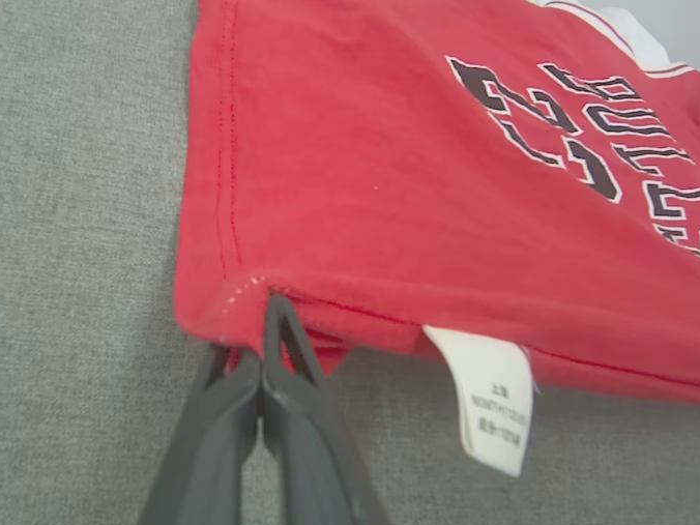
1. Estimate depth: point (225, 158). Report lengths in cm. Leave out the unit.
18.0
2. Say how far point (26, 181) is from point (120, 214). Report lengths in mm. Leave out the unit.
31
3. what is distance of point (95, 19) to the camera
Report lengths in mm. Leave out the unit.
197
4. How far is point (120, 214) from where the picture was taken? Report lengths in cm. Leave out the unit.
15.3
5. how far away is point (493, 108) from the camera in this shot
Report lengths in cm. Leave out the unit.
28.4
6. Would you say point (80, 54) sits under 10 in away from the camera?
yes
